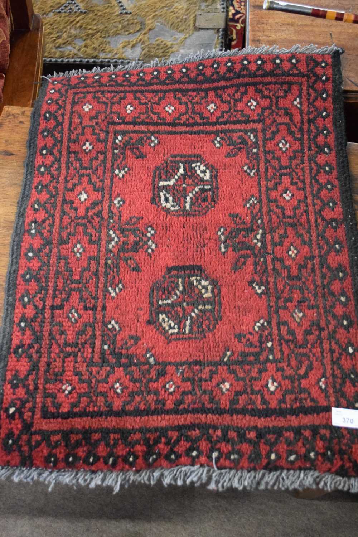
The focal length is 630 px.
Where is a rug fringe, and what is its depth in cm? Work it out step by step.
Pixel: (203, 57)
Endpoints: (47, 76), (340, 48)
Span in pixels = sqrt((340 - 47)^2 + (76 - 48)^2) = 294 px
Actual span ≈ 71.0 cm
Depth = focal length * actual span / span in pixels = 630 * 71.0 / 294 = 152.1 cm
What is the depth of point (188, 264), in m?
1.396
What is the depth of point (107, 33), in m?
1.684
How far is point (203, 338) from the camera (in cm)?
134.7
